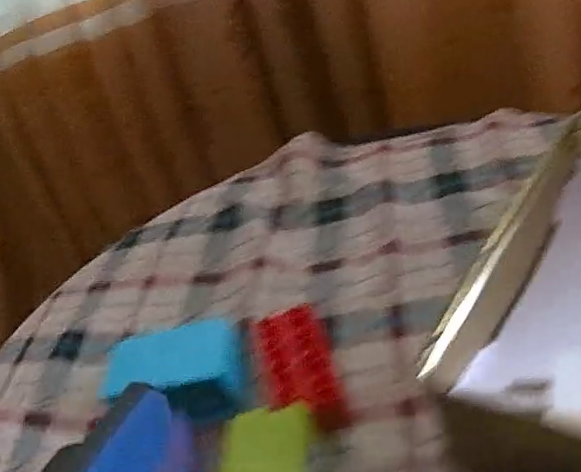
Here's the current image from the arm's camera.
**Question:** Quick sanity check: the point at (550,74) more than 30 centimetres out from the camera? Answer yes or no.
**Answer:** yes

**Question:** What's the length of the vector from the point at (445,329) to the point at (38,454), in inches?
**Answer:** Looks like 8.7 inches.

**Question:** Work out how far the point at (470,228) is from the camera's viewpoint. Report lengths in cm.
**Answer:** Approximately 29.1 centimetres.

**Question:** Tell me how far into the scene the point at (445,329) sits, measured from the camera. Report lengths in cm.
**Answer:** It's 17.7 centimetres away.

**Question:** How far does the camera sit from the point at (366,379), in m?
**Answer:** The camera is 0.233 metres from the point at (366,379).

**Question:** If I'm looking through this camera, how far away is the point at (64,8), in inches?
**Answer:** 30.2 inches from the camera.

